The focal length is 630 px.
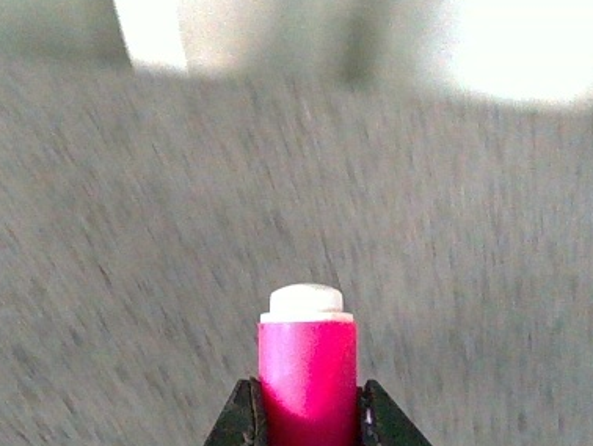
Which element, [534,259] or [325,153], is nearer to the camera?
[534,259]

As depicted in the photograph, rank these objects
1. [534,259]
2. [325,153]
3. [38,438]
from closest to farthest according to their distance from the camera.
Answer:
[38,438] < [534,259] < [325,153]

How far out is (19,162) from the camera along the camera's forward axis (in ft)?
0.743

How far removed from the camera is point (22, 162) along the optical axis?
0.743 feet

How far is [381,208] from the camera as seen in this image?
21.8 cm

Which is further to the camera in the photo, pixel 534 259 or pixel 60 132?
pixel 60 132

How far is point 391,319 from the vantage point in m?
0.197

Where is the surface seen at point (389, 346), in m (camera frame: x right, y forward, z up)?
(0.028, 0.193, -0.038)

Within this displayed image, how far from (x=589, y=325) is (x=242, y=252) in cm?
11.0

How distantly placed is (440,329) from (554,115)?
0.095 m

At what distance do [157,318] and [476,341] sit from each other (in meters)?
0.099

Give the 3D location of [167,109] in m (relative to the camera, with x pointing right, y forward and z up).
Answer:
(-0.050, 0.238, 0.043)

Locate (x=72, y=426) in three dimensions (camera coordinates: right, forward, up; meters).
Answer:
(-0.066, 0.177, -0.060)

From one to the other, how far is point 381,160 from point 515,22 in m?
0.073

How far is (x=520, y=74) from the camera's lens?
25.0 centimetres

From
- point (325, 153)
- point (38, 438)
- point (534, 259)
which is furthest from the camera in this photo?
point (325, 153)

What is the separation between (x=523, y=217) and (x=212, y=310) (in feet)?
0.355

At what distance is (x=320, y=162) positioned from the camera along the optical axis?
22.7 cm

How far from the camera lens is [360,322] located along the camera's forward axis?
0.644ft

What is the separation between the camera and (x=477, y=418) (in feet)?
0.597

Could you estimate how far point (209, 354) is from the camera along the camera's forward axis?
0.189m

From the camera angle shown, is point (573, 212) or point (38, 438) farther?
point (573, 212)
